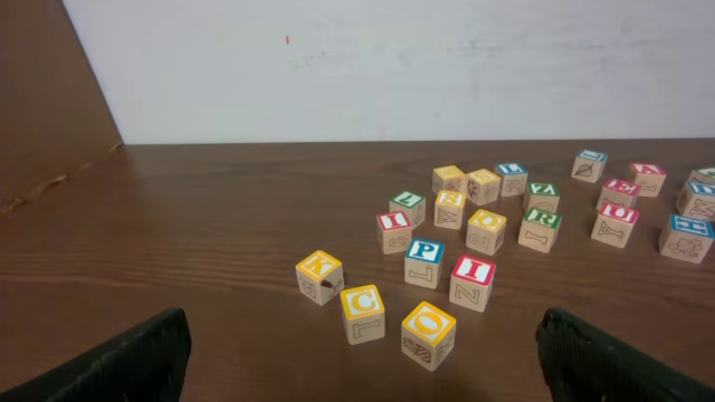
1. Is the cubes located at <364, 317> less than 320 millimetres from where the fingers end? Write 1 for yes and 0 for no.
1
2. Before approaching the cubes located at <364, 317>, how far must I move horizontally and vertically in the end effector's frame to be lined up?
right by 4 millimetres / down by 122 millimetres
